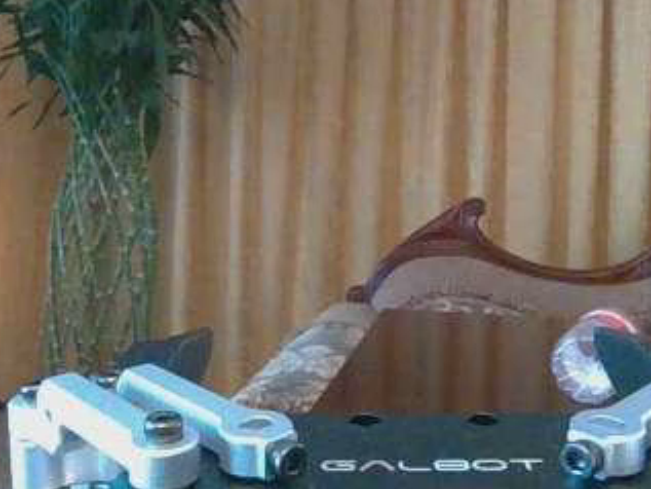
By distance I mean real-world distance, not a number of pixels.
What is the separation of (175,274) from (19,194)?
0.66 meters

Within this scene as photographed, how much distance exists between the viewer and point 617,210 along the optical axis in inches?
103.07

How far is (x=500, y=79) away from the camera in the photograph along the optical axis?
266.4 centimetres

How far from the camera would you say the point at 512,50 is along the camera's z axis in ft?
8.66

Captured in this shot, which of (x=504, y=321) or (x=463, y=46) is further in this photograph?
(x=463, y=46)

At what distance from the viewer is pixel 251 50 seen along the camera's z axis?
9.224 feet

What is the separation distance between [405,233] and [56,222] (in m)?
1.13

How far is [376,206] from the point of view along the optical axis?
2800mm

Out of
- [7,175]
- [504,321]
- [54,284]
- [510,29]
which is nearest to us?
[504,321]

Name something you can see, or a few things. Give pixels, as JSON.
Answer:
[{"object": "bottle", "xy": [588, 358]}]

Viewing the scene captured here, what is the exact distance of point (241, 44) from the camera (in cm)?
280.9

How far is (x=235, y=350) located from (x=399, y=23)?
1267mm

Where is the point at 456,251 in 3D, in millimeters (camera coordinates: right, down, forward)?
(359, 17, 2201)

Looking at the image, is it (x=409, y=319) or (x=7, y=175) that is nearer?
(x=409, y=319)

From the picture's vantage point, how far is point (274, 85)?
110.70 inches

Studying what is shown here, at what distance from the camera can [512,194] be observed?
269.4 cm

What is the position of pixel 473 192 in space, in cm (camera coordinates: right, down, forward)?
(49.5, -17.7, 267.8)

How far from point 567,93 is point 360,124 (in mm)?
708
